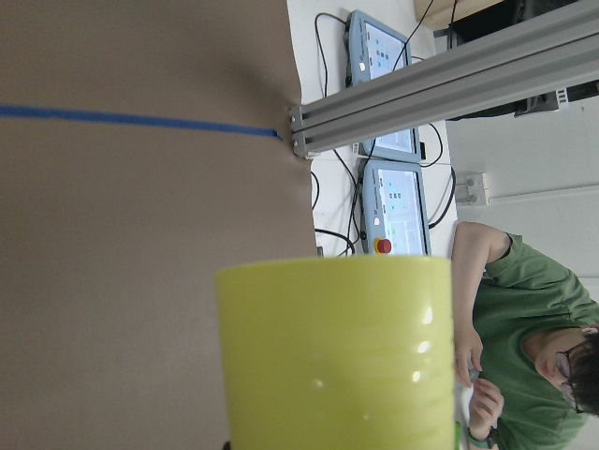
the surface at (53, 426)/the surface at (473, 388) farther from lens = The surface at (473, 388).
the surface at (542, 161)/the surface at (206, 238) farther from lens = The surface at (542, 161).
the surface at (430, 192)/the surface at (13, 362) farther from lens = The surface at (430, 192).
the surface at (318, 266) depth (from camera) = 10.7 cm.
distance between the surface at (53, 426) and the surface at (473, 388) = 97.0 cm.
